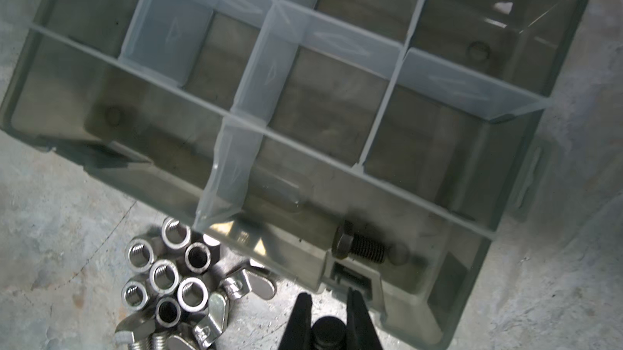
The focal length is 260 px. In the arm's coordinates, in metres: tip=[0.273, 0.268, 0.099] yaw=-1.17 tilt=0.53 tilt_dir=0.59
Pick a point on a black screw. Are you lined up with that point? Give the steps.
Black screw: pixel (328, 338)
Where the gripper would land: (336, 250)
Gap right in the picture ≈ 0.004 m
Gap up in the picture ≈ 0.004 m
Picture right, in the arm's axes = (cos(yaw), sin(yaw)) = (cos(-1.17), sin(-1.17)) = (0.390, -0.921)
Picture up, in the arm's axes = (-sin(yaw), cos(yaw)) = (0.921, 0.390)
Move = gap right · picture right + gap up · picture up = 0.004 · (0.390, -0.921) + 0.004 · (0.921, 0.390) = (0.005, -0.002) m
Goal = tip + move = (0.273, 0.268) + (0.005, -0.002) = (0.278, 0.266) m
Distance to move = √(0.005² + (-0.002)²) = 0.005 m
Lined up (within 0.02 m)? 0.005 < 0.02, so yes
